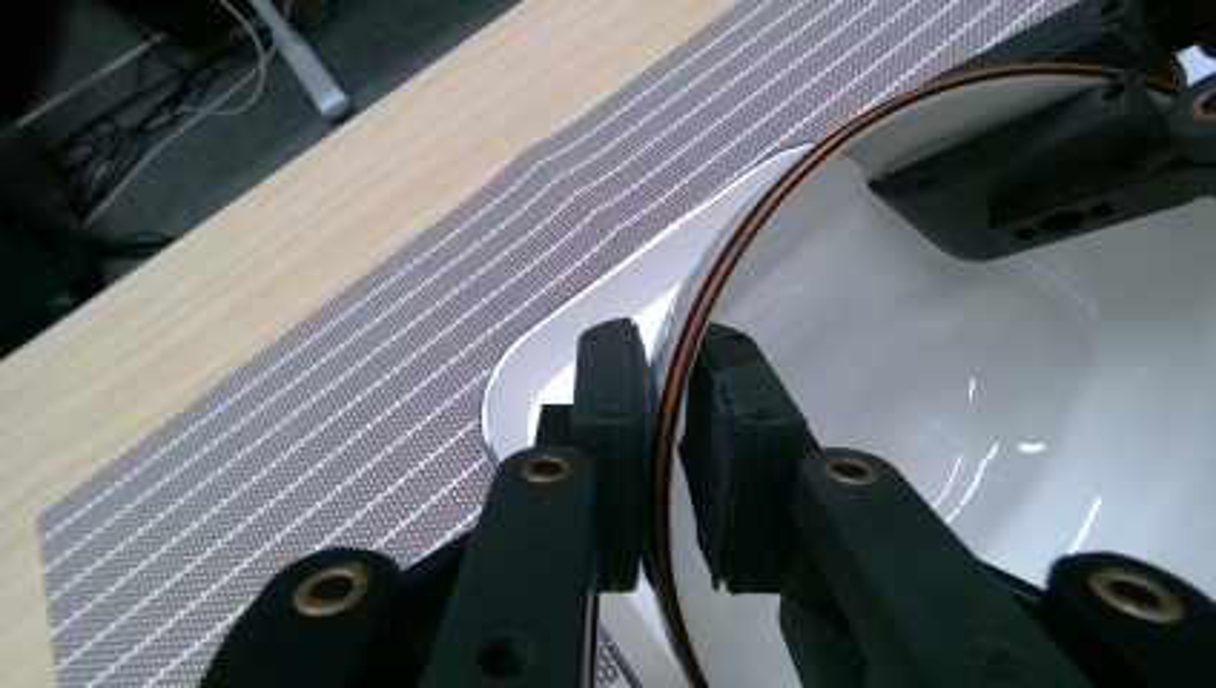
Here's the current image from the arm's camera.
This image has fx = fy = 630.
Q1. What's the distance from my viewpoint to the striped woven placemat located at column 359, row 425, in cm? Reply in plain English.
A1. Somewhere near 20.9 centimeters.

